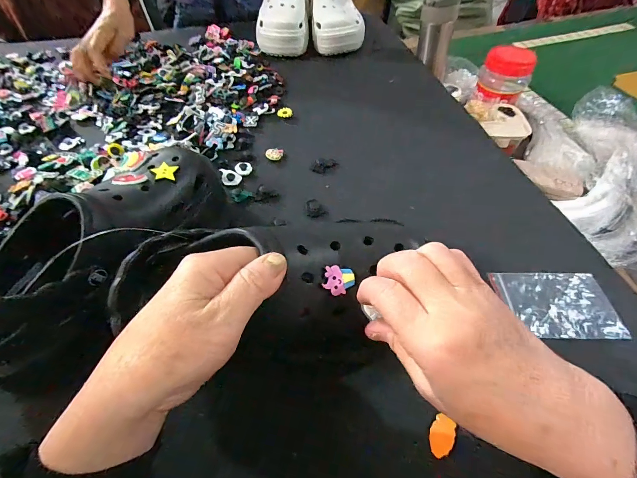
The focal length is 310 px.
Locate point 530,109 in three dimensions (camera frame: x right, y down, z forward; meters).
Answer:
(0.457, -0.281, 0.663)

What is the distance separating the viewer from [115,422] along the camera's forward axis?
5.62 inches

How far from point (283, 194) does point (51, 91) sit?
504 millimetres

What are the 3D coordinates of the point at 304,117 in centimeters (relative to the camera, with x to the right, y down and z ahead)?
(-2.3, -20.2, 51.2)

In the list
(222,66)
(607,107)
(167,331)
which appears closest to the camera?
(167,331)

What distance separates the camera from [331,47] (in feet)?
2.084

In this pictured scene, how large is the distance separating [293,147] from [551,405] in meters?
0.414

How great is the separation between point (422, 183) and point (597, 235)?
1.015 feet

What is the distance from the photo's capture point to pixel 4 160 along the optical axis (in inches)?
17.20

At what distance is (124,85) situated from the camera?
0.548 metres

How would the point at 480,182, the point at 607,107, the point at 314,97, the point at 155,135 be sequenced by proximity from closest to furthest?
the point at 480,182 < the point at 155,135 < the point at 314,97 < the point at 607,107

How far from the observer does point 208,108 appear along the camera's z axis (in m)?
0.525

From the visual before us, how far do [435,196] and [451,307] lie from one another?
296mm

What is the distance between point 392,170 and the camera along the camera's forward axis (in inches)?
17.64

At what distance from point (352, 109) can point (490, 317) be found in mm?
450

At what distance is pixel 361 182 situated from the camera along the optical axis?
428 millimetres

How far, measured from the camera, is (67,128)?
1.595ft

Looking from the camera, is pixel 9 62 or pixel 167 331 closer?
pixel 167 331

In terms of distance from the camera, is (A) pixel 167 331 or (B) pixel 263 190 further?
(B) pixel 263 190

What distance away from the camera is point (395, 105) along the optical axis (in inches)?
21.08

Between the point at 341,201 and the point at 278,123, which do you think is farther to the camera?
the point at 278,123

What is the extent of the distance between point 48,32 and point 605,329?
68.52 inches

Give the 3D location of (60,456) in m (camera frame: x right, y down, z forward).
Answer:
(-0.118, 0.100, 0.141)
